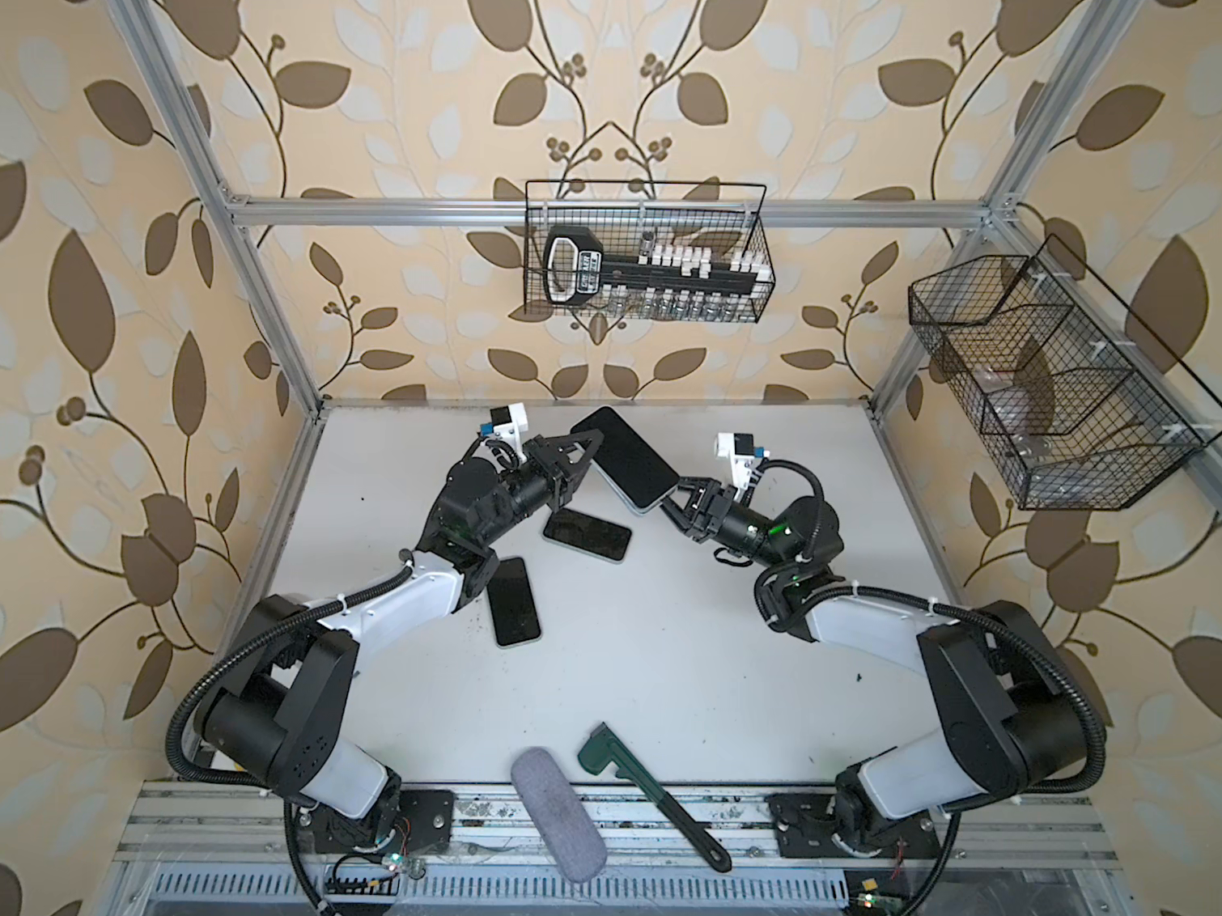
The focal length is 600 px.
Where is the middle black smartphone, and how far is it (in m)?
(560, 520), 1.046 m
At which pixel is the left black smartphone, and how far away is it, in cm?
(511, 595), 95.1 cm
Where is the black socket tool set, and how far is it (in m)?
(658, 281), 0.850 m
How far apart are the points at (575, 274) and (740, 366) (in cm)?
47.7
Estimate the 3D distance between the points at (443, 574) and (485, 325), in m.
0.627
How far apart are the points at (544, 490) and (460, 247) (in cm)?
50.4
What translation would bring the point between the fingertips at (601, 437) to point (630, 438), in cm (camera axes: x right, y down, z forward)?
3.7, 0.1, -0.4
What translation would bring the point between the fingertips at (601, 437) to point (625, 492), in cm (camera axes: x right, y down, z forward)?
2.6, 6.9, -4.3
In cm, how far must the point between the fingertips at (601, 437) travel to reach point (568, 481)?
8.7
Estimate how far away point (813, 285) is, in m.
1.050
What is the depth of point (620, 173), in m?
0.899
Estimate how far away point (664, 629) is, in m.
0.924
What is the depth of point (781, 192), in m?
0.923
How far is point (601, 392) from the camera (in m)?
1.248
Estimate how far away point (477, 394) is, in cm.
124.9
